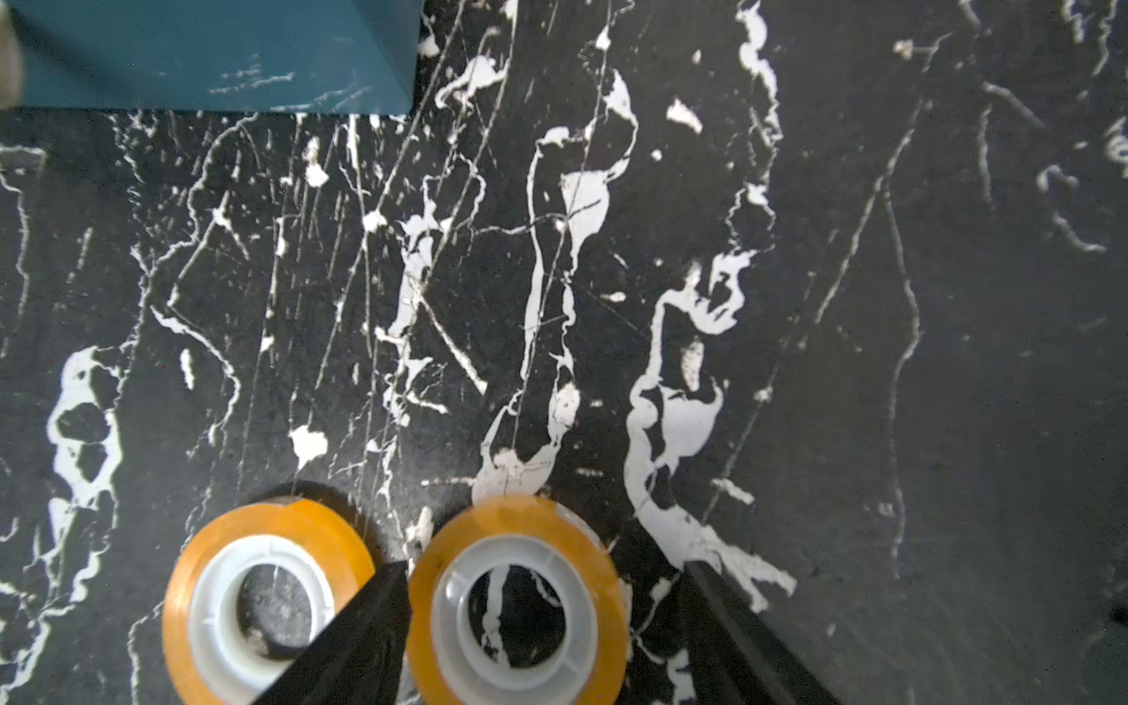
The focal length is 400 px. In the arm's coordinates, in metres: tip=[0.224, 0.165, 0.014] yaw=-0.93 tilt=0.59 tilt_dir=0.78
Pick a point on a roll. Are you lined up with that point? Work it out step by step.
Roll: pixel (291, 534)
Where the gripper would land: (550, 580)
Error right in the image ≈ -0.066 m
Error up in the image ≈ 0.008 m
Image right, in the arm's axes = (cos(yaw), sin(yaw)) = (cos(-0.93), sin(-0.93)) = (0.598, -0.802)
Image up, in the arm's axes = (-sin(yaw), cos(yaw)) = (0.802, 0.598)
Move = error right × image right + error up × image up = -0.066 × (0.598, -0.802) + 0.008 × (0.802, 0.598) = (-0.033, 0.058) m
Target = tip + move = (0.224, 0.165) + (-0.033, 0.058) = (0.191, 0.223) m
Length of the move = √((-0.033)² + 0.058²) = 0.067 m
Lined up (within 0.02 m)? 0.067 ≥ 0.02, so no
